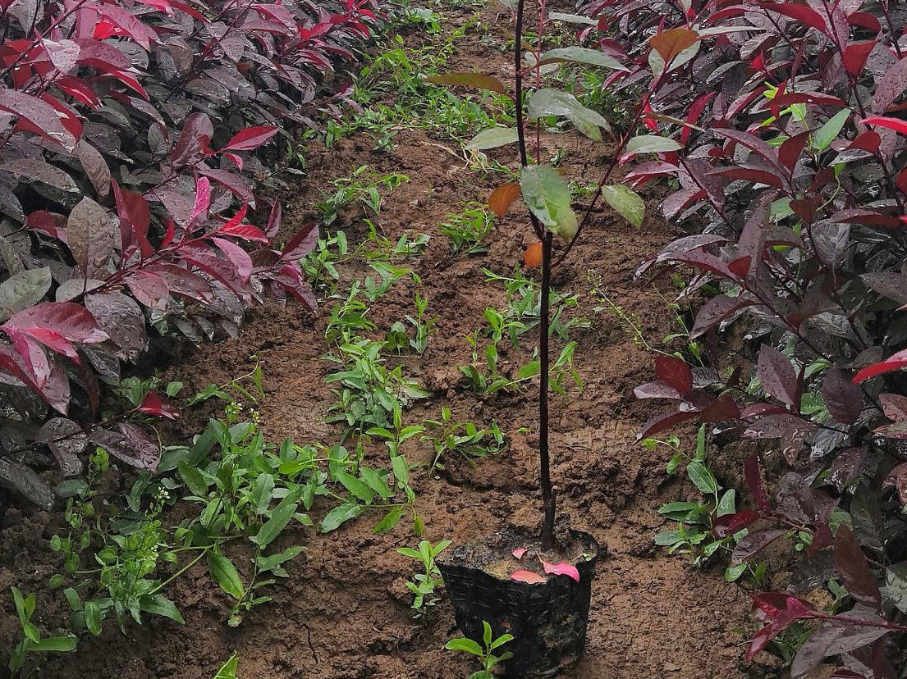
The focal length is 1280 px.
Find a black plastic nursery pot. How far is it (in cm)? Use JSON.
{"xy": [524, 598], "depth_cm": 118.0}
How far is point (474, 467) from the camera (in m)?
1.556
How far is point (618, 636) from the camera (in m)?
1.279
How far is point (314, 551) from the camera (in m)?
1.409
